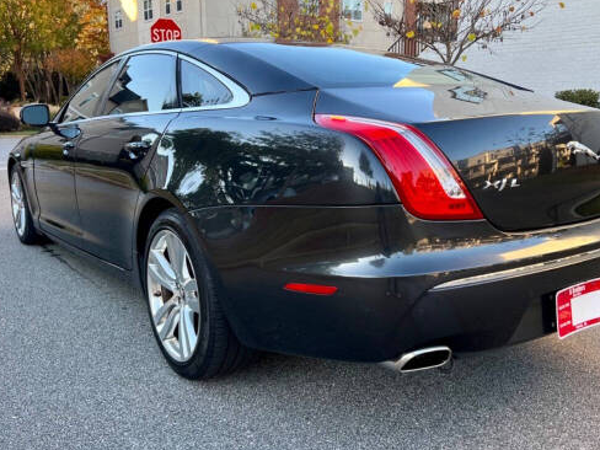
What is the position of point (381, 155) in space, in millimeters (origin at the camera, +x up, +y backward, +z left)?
(229, -1991, -269)

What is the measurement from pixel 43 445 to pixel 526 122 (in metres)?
2.14

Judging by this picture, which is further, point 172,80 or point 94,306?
point 94,306

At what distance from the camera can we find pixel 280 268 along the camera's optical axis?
7.16 feet

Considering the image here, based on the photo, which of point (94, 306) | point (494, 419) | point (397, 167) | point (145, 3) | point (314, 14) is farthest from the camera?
point (145, 3)

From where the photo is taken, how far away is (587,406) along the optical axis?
2.49m

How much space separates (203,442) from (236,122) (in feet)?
4.06

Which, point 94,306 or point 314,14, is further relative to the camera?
point 314,14

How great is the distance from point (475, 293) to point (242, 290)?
2.84 feet

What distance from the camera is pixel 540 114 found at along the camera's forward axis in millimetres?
2256

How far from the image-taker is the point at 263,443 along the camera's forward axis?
7.53 ft

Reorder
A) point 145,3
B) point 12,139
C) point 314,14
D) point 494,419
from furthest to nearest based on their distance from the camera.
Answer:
point 145,3
point 12,139
point 314,14
point 494,419

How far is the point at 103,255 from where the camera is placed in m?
3.58

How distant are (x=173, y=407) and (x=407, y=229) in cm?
129

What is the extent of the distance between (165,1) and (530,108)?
34.5 meters

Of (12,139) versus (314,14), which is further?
(12,139)

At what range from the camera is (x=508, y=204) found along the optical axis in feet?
6.93

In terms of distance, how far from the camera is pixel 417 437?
2302 mm

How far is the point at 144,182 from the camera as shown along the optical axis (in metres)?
2.93

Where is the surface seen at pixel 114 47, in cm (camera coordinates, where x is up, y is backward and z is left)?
(1191, -4111, 1237)

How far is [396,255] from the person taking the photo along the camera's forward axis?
6.44 feet

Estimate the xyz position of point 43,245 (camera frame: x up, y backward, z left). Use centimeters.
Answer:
(-17, -532, 219)

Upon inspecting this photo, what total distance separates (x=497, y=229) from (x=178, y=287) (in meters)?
1.45
